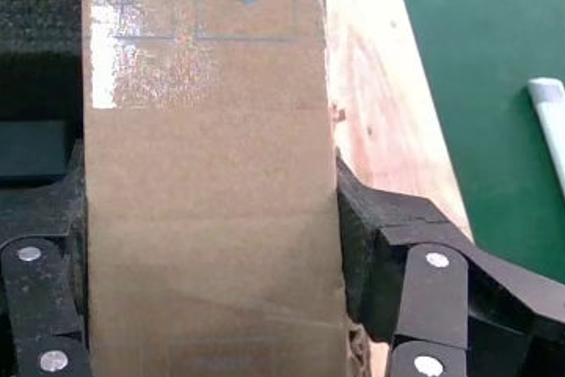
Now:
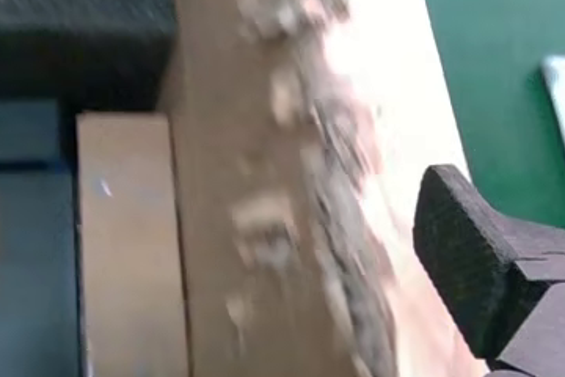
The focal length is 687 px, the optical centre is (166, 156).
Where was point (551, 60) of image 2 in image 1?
[538, 83]
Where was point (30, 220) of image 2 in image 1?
hidden
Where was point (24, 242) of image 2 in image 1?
hidden
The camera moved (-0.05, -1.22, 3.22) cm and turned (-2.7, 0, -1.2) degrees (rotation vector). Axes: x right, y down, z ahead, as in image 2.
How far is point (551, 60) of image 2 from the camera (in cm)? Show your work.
In image 1: (538, 83)
Lens distortion: small
Corrected for the turn = (538, 83) rotated by (2.7, 0, 1.2) degrees = (542, 58)
Disparity in x = 542 − 551 = -9 px, too small to triangulate
Depth by eye ≈ 122.7 cm
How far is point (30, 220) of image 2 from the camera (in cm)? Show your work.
In image 1: hidden, so can't triangulate
Depth by eye ≈ 40.6 cm
